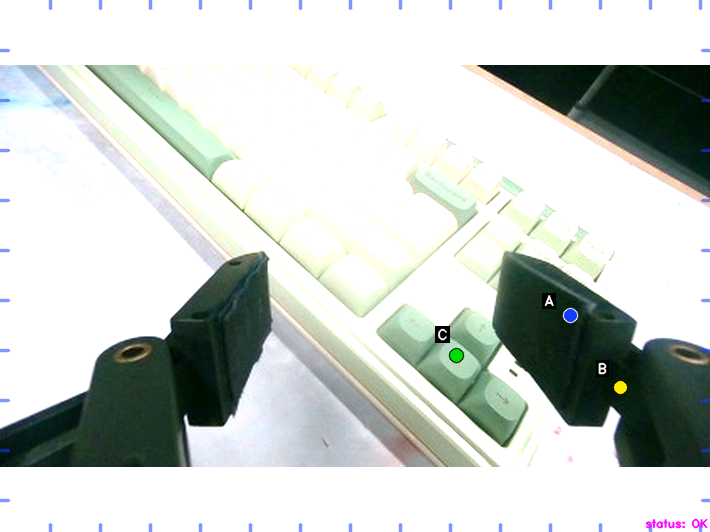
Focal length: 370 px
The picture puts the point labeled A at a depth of 7.4 centimeters.
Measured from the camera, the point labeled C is 12.8 centimeters away.
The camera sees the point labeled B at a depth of 6.8 centimeters.
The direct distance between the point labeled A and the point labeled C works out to 5.9 centimeters.
